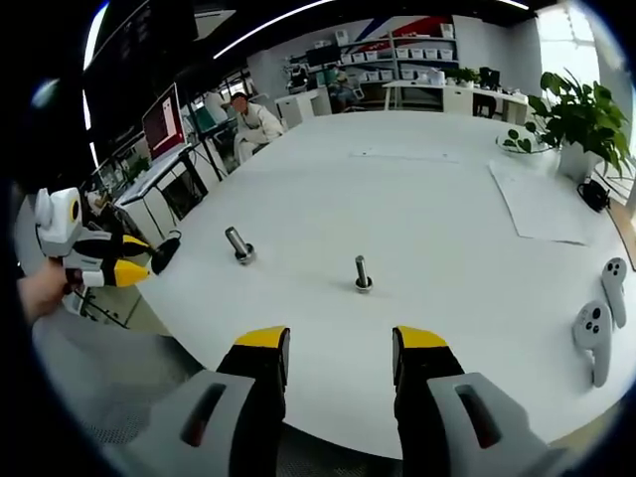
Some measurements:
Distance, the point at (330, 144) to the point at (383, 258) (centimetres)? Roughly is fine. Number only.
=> 51
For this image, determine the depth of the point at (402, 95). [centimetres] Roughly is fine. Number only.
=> 424
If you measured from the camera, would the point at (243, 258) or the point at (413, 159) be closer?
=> point at (243, 258)
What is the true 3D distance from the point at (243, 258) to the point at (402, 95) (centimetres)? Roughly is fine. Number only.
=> 567
